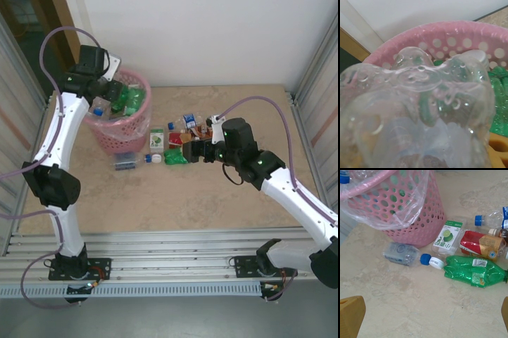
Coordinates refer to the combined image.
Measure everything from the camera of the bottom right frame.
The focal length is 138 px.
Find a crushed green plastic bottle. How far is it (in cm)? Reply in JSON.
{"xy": [475, 272], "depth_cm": 31.9}
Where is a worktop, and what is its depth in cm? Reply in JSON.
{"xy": [409, 310], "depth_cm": 36.4}
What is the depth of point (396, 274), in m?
0.43
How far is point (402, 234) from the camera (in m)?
0.37
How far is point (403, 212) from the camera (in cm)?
30.1
